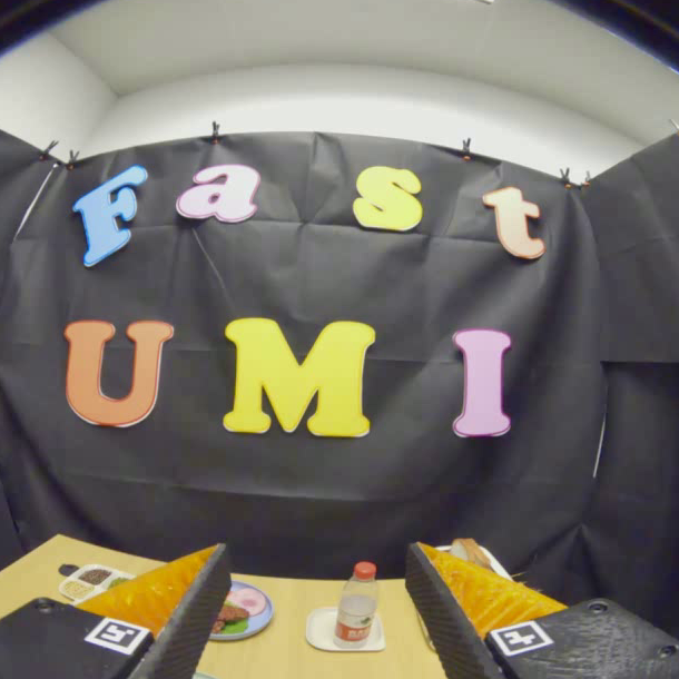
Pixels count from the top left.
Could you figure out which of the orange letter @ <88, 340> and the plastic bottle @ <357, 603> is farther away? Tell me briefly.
The farther one is the orange letter.
